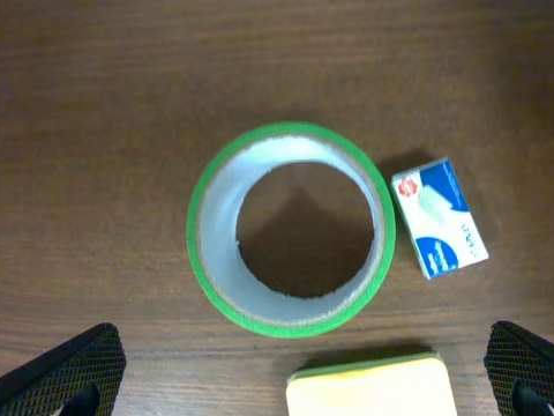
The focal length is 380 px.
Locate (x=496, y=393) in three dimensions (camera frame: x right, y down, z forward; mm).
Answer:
(54, 46, 87)

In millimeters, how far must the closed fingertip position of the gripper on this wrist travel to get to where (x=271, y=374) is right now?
125

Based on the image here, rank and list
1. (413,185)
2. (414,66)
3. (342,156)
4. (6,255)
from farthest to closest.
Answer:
(6,255) → (414,66) → (413,185) → (342,156)

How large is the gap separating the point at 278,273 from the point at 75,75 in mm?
179

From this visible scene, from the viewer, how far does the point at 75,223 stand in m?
0.239

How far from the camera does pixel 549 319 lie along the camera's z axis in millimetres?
175

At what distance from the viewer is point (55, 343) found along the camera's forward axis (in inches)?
9.32

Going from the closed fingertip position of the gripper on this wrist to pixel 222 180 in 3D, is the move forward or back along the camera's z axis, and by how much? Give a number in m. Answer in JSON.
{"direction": "forward", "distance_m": 0.080}

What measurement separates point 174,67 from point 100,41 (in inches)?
2.15

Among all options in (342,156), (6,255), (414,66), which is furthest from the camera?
(6,255)

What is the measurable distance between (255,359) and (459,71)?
0.633 ft

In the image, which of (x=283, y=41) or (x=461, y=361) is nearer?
(x=461, y=361)

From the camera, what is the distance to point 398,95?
20.0 centimetres

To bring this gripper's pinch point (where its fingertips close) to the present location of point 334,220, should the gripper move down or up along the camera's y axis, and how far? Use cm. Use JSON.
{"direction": "up", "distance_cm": 2.7}

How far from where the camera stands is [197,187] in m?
0.170

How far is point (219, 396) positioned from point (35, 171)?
180mm

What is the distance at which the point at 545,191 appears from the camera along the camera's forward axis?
18.0cm

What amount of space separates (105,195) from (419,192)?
7.18 inches

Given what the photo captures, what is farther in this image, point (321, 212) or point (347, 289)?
point (321, 212)

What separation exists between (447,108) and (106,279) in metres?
0.218

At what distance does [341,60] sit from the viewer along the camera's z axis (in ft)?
0.685

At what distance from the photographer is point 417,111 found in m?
0.197

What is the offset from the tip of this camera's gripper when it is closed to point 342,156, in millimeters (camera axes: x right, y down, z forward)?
(21, -56, 64)

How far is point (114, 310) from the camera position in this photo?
9.03 inches

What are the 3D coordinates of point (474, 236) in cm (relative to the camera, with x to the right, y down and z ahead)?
(9.6, 1.4, 17.4)

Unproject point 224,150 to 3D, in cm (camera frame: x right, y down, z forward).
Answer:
(-2.3, -2.5, 16.7)

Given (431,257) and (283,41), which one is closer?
(431,257)
